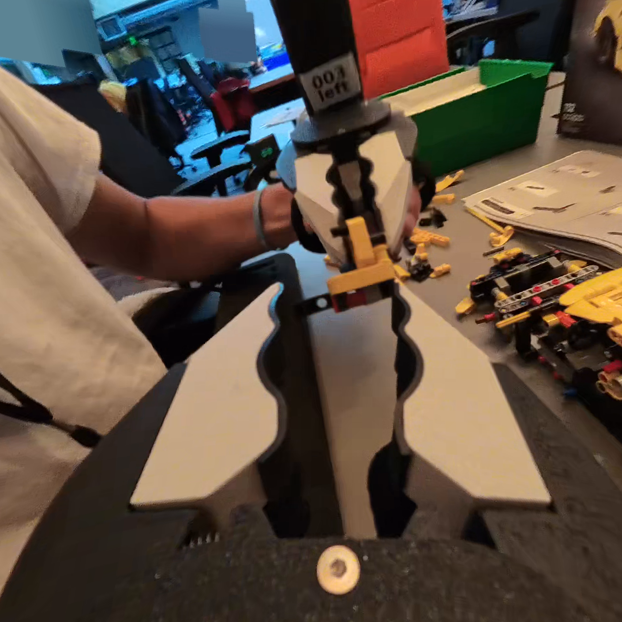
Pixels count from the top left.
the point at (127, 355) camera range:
31.9 cm
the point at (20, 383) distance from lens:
23.7 cm
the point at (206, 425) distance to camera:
7.8 cm
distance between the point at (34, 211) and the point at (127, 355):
13.0 cm
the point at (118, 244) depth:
43.0 cm
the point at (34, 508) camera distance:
23.2 cm
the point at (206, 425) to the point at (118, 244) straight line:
41.4 cm
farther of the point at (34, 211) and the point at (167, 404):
the point at (34, 211)
